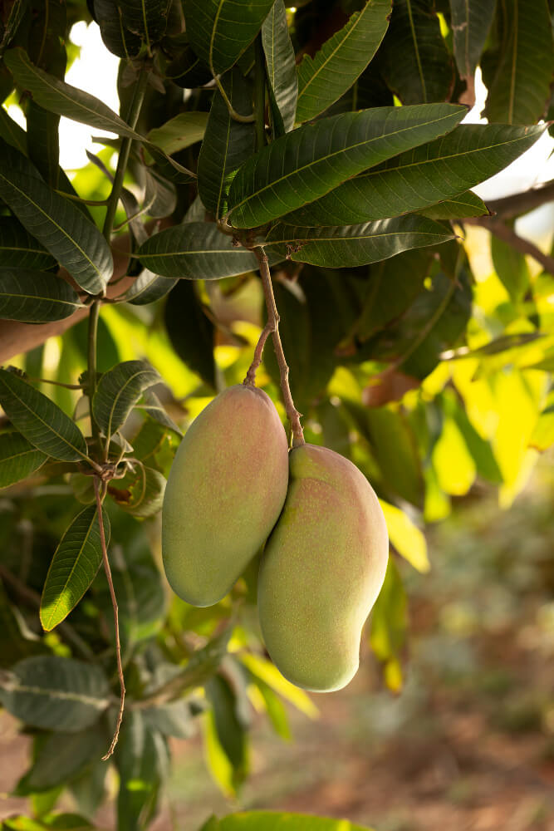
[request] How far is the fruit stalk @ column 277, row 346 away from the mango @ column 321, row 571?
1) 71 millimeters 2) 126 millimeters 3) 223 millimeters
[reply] 2
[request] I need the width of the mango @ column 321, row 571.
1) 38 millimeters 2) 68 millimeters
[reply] 2
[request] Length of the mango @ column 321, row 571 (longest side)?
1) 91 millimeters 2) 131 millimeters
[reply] 2
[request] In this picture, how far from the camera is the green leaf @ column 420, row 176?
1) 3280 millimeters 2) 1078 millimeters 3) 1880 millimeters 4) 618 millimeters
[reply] 4
